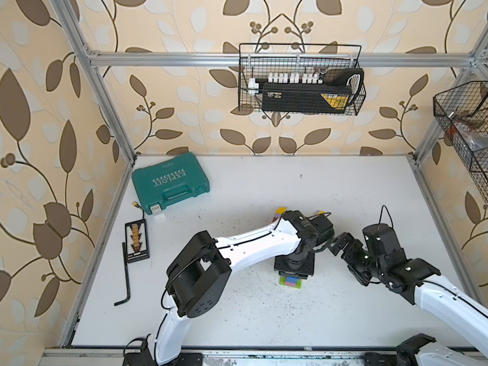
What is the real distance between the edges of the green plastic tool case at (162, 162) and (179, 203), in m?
0.18
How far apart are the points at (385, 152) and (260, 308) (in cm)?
81.7
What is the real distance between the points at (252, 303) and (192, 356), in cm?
20.3
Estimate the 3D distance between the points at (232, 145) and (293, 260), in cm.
63.7
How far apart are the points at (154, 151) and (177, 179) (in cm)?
24.4
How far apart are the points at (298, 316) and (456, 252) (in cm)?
59.2
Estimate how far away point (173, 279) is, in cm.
53.4
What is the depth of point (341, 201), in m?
1.09
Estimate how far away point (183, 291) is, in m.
0.51
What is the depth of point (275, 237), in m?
0.59
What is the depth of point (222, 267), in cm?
49.1
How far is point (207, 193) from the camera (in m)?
1.11
